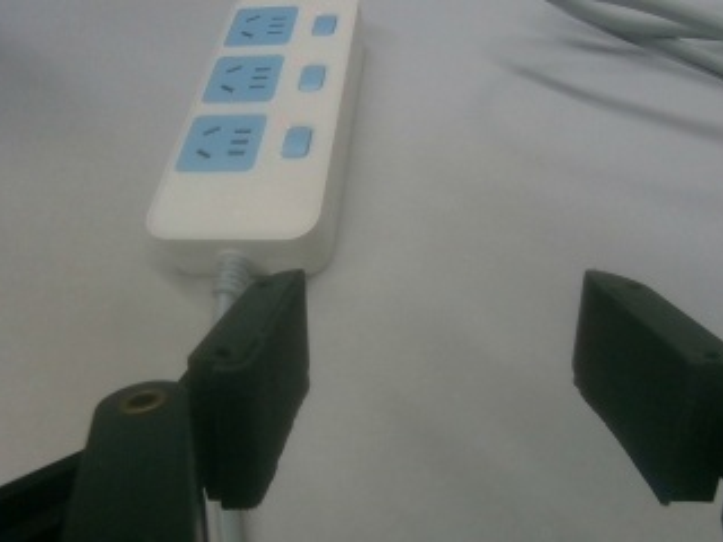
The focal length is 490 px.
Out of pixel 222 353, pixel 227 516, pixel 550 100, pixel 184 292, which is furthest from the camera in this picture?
pixel 550 100

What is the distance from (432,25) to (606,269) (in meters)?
0.185

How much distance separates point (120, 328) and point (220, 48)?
0.483ft

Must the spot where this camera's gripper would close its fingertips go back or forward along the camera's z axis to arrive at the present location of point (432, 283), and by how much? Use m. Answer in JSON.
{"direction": "forward", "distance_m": 0.089}

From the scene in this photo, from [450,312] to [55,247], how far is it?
0.605 feet

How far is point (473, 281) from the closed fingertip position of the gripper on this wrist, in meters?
0.091

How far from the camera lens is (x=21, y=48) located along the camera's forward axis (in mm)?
329

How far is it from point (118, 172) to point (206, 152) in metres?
0.072

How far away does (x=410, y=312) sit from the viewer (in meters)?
0.195

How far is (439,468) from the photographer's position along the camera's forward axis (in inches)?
6.42

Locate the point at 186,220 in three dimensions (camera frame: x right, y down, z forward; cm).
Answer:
(-6.7, -2.0, 19.6)

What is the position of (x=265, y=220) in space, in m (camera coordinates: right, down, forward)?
(-0.036, -0.019, 0.191)

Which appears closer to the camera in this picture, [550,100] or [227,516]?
[227,516]

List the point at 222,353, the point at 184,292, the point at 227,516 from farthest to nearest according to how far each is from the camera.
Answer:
the point at 184,292 → the point at 227,516 → the point at 222,353

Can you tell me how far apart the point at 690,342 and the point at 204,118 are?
21.2 centimetres

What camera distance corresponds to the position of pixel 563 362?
17.5cm

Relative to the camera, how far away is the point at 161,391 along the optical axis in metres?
0.072

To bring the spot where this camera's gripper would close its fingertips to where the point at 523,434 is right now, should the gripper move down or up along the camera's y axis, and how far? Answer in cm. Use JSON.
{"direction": "down", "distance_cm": 5.0}

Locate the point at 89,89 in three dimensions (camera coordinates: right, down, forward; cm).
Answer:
(-15.8, -10.7, 29.8)

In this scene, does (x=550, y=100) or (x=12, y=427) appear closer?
(x=12, y=427)

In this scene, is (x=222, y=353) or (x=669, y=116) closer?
(x=222, y=353)

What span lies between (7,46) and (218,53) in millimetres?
176

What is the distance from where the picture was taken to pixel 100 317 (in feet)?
0.702

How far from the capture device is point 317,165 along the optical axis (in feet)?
0.665

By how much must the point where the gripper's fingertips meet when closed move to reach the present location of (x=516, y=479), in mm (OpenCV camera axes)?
(33, 62, 46)

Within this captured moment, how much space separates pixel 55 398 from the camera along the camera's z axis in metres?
0.197

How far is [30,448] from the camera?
18.8 centimetres
